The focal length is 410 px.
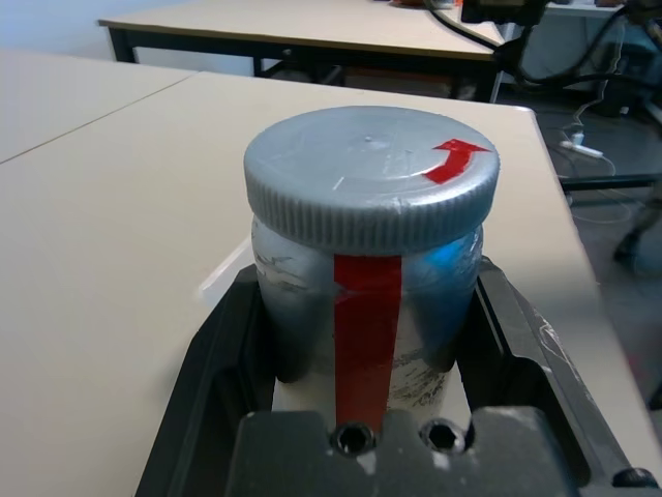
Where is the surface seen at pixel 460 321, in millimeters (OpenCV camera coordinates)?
(29, 16, 94)

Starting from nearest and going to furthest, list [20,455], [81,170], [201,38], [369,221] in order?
1. [369,221]
2. [20,455]
3. [81,170]
4. [201,38]

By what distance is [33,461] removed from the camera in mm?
193

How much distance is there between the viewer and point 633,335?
1.295 m

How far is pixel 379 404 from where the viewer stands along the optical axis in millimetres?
95

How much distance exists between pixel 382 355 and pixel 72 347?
0.781 feet

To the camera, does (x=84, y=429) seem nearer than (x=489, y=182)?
No

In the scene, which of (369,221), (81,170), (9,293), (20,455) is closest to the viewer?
(369,221)

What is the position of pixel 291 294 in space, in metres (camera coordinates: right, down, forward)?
(-0.009, 0.009, 0.083)

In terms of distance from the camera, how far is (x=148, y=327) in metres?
0.264

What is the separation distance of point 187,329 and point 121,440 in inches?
2.98

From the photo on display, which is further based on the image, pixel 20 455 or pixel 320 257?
pixel 20 455

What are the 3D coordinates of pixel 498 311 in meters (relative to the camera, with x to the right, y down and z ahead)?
(0.036, 0.013, 0.088)

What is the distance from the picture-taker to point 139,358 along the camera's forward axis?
0.244 meters

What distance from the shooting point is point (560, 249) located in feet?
1.189

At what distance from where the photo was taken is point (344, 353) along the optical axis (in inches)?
3.37

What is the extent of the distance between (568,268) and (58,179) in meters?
0.490

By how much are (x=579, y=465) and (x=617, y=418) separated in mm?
217

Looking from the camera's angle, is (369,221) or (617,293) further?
(617,293)

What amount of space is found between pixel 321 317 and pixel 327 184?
27 mm

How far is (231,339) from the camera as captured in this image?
0.086 meters

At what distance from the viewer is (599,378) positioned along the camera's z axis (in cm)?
25.0

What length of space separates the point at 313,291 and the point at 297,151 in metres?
0.028
